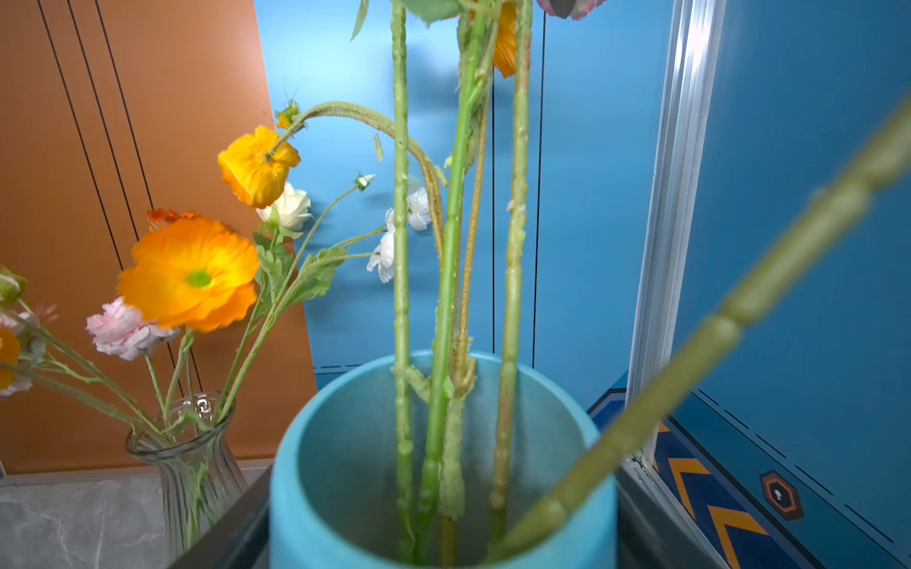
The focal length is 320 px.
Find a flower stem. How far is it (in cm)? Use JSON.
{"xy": [400, 50], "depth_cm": 10.3}
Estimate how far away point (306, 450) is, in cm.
8.2
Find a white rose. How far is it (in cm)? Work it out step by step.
Position in the image: (289, 212)
Endpoints: (275, 222), (306, 193)
Size in pixels = sqrt((306 - 275)**2 + (222 - 193)**2) = 42 px
True size ~ 5.7 cm
Distance = focal length * true size / size in pixels = 320 * 5.7 / 42 = 43.4 cm
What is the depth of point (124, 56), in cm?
43.6
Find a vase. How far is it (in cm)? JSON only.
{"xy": [311, 536], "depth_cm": 5.4}
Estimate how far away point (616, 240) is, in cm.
52.8
